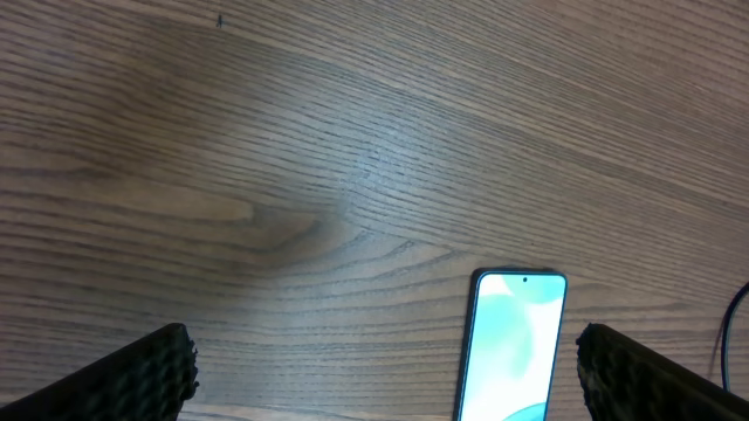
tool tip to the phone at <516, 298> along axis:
14.0cm
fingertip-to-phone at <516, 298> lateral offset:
9.9cm to the right
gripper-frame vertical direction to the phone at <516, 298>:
down
